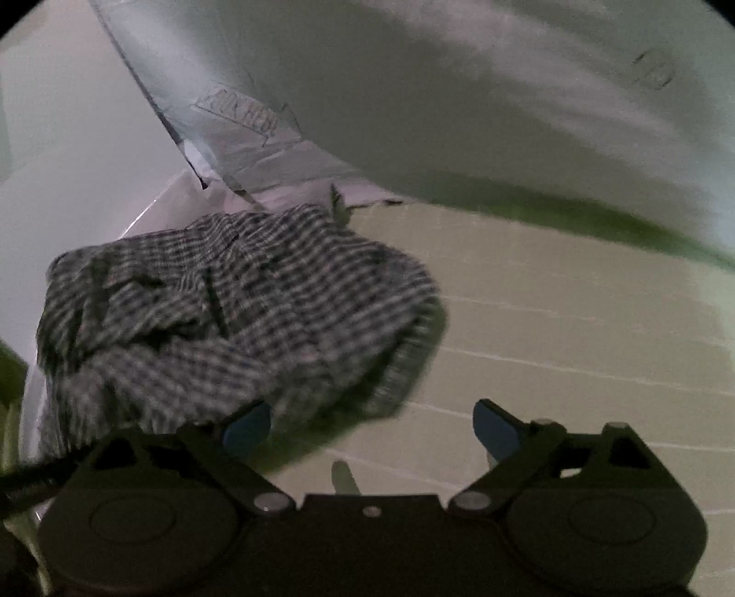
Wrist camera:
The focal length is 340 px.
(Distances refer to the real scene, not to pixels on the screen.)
- est. distance the point at 582,73 to the point at 636,353: 0.204 m
- the point at 611,222 camera depth: 0.264 m
- the point at 298,52 depth (from camera): 0.224 m
- sensor-to-point at 375,157 distance: 0.311 m
- the point at 141,360 camera range: 0.183 m
- the point at 636,353 z-depth: 0.191 m
- direct distance the point at 611,222–the point at 141,360: 0.407 m
- closest to lens, the point at 186,271 or the point at 582,73: The point at 582,73
